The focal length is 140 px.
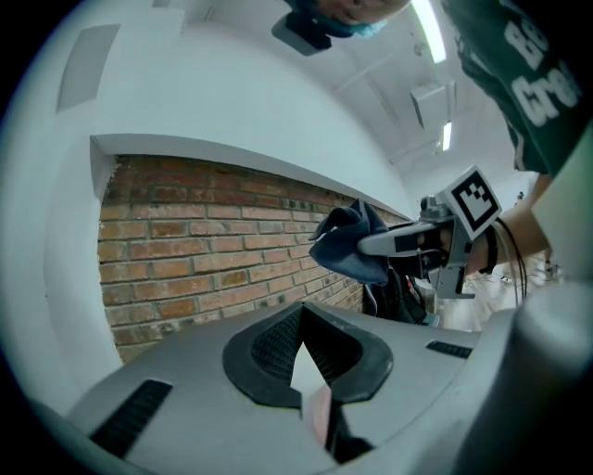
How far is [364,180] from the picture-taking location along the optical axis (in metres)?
1.015

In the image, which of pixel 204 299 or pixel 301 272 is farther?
pixel 301 272

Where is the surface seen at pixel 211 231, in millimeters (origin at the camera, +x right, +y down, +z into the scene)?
(-285, -18, 413)

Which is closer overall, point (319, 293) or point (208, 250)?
point (208, 250)

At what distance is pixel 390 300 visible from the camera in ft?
2.743

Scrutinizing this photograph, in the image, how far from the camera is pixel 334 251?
0.574ft

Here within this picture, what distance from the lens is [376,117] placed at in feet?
6.263

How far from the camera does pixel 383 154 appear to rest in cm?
232.1

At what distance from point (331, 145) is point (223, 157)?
638 millimetres

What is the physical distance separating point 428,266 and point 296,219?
569mm

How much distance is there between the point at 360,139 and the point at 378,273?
5.706 feet

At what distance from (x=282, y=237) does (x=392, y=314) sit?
96.9cm

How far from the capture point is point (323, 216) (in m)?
0.813

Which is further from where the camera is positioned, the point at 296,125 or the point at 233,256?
the point at 296,125

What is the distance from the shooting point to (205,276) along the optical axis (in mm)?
374

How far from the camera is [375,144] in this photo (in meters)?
2.000

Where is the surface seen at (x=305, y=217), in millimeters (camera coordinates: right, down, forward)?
(30, -100, 709)

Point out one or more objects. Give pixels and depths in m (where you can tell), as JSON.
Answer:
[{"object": "plate", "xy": [320, 418]}, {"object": "cloth", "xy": [352, 244], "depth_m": 0.175}]
